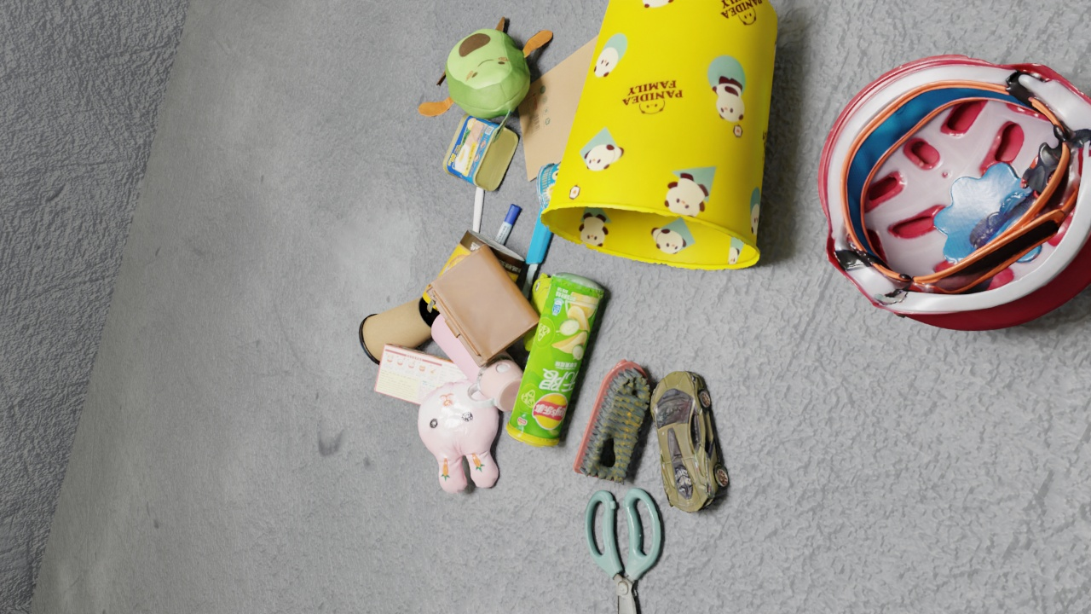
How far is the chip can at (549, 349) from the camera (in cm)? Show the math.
Edge pixels: (582, 276), (528, 445)
Actual size parallel to the image plane ≈ 22.8 cm
Apparent size = √((582 − 528)² + (445 − 276)²) = 177 px
Focal length ≈ 780 px
Distance = focal length × actual size ÷ apparent size = 780 × 22.8 ÷ 177 = 100.5 cm
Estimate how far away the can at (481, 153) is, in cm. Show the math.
Edge pixels: (493, 122), (467, 182)
Actual size parallel to the image plane ≈ 9.9 cm
Apparent size = √((493 − 467)² + (182 − 122)²) = 65 px
Distance = focal length × actual size ÷ apparent size = 780 × 9.9 ÷ 65 = 118.8 cm
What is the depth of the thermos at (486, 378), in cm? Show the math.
Edge pixels: (434, 319), (516, 394)
Actual size parallel to the image plane ≈ 15.7 cm
Apparent size = √((516 − 434)² + (394 − 319)²) = 111 px
Distance = focal length × actual size ÷ apparent size = 780 × 15.7 ÷ 111 = 110.3 cm
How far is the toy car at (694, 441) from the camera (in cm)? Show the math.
Edge pixels: (671, 372), (702, 509)
Actual size parallel to the image plane ≈ 15.6 cm
Apparent size = √((702 − 671)² + (509 − 372)²) = 140 px
Distance = focal length × actual size ÷ apparent size = 780 × 15.6 ÷ 140 = 86.9 cm
